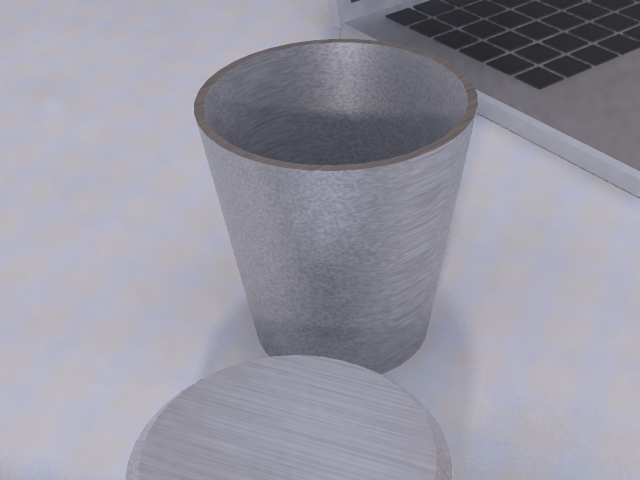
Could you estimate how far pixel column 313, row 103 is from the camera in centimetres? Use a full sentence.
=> The range from the camera to pixel column 313, row 103 is 36.4 cm.
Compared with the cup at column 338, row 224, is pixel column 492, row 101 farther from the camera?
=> yes
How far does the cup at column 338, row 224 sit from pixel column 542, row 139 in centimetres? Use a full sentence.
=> distance from pixel column 542, row 139 to the cup at column 338, row 224 is roughly 19.0 cm
